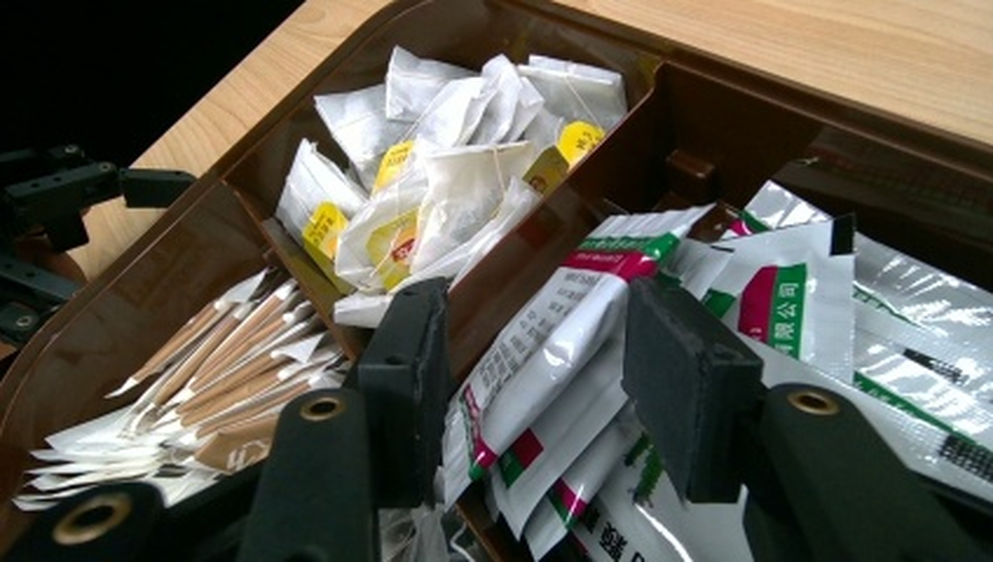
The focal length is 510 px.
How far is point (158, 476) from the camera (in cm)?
15.4
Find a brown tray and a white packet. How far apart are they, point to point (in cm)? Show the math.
Brown tray: pixel (722, 122), depth ≈ 14.7 cm
White packet: pixel (553, 441), depth ≈ 12.1 cm
Gap across the image ≈ 9.9 cm
Depth gap = 14.7 - 12.1 = 2.6 cm
Straight-line distance = √(gap across the image² + depth gap²) = √(9.9² + 2.6²) = 10.2 cm
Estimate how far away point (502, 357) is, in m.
0.142
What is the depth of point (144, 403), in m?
0.198
